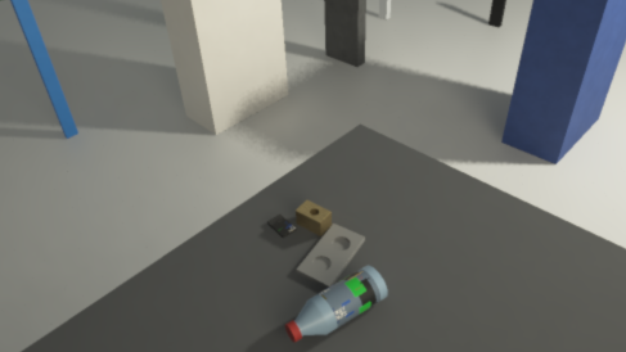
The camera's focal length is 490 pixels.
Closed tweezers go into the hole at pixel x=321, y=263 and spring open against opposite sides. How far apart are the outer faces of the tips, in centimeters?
around 3 cm

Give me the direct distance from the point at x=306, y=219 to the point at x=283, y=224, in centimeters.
around 5 cm

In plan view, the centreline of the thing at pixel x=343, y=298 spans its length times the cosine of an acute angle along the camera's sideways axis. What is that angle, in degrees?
around 35 deg

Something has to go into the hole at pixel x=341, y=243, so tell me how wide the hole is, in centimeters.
around 3 cm

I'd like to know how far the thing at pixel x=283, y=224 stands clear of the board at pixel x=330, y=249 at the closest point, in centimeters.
around 6 cm

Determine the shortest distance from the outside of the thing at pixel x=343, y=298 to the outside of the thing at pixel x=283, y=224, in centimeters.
around 17 cm

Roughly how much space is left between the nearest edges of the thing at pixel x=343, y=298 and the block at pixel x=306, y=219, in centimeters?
around 13 cm

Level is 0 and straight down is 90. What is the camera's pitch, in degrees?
around 41 deg

